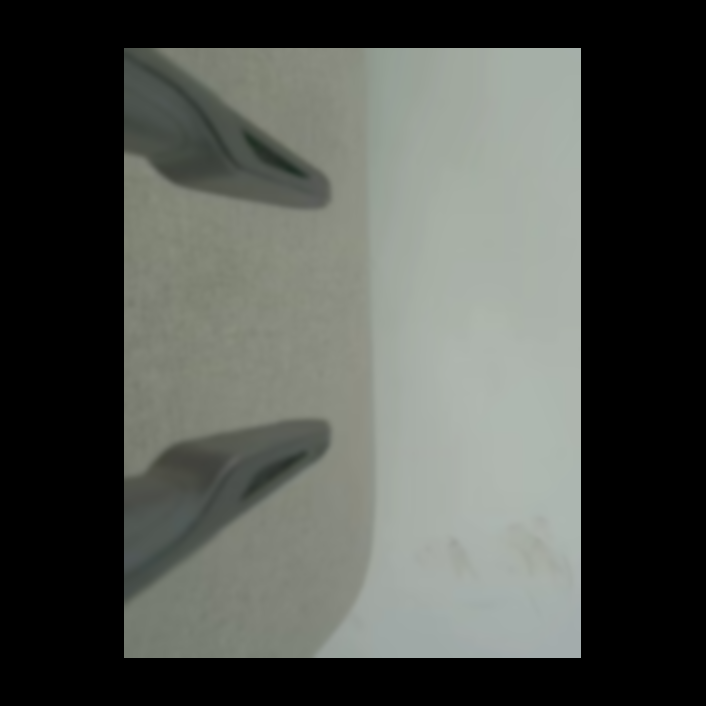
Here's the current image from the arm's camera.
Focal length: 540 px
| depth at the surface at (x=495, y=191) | 0.58 m |
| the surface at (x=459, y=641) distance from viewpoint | 0.66 m |
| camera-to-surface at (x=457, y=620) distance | 0.66 m |
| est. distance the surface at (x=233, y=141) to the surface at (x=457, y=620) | 0.70 m |
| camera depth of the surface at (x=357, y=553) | 0.49 m |
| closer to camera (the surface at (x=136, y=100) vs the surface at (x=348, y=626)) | the surface at (x=136, y=100) |
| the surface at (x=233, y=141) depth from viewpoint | 0.08 m |
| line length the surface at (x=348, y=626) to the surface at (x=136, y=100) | 0.78 m |
